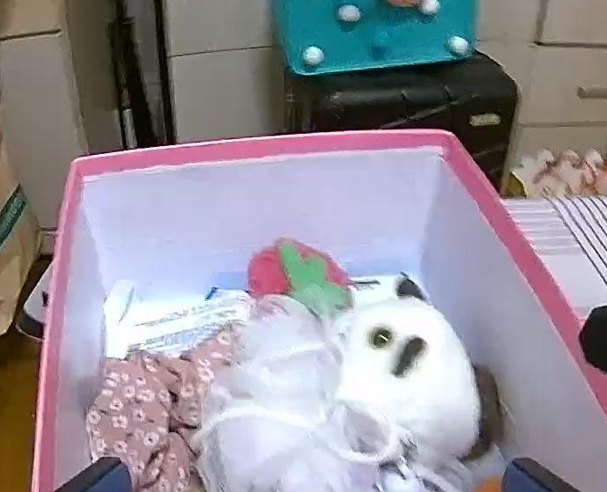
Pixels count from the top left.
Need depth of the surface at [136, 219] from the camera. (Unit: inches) ~13.8 in
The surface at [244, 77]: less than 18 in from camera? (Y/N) N
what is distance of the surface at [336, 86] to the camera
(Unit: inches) ~37.1 in
